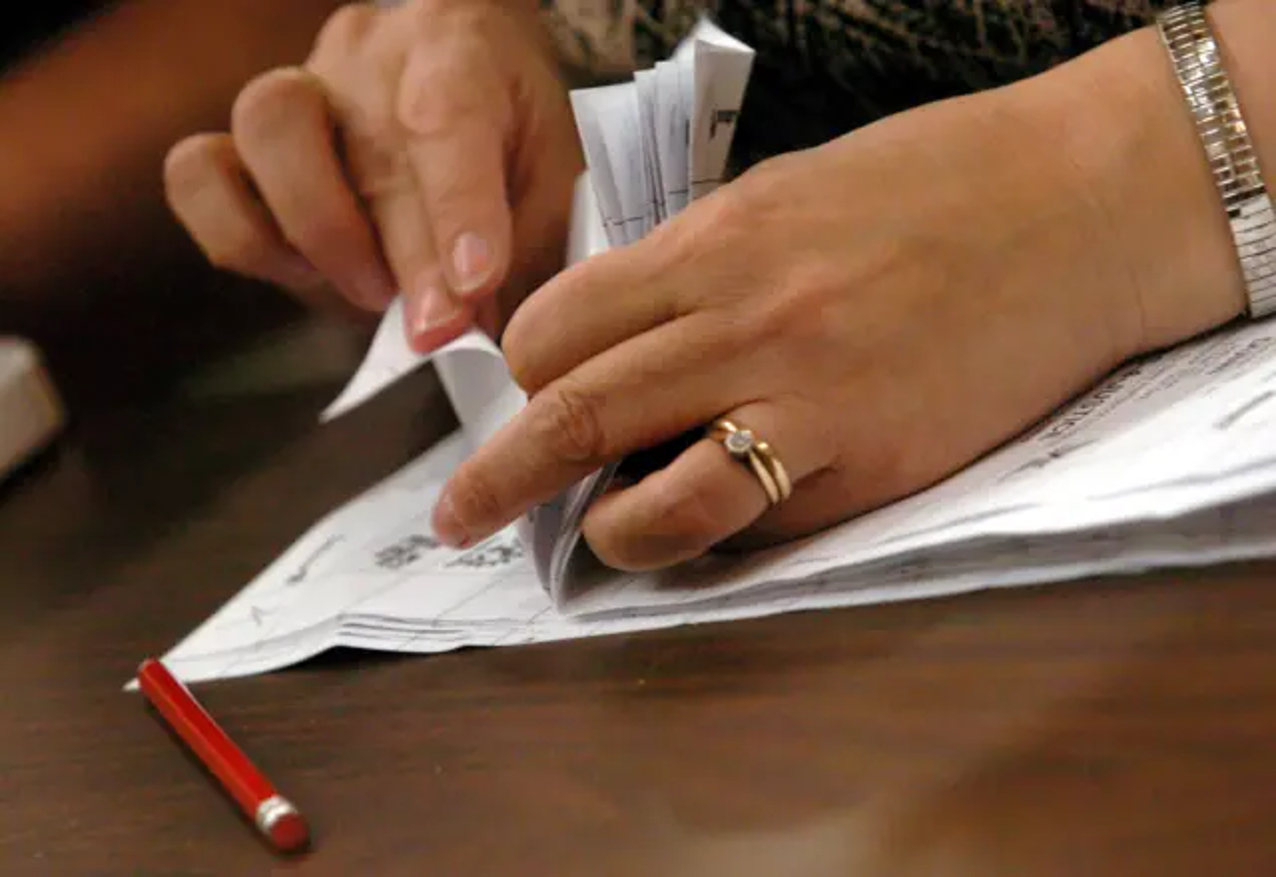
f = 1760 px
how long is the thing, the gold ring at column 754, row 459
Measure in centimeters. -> 2 cm
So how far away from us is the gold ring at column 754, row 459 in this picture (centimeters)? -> 35 cm
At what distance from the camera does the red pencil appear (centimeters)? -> 35 cm
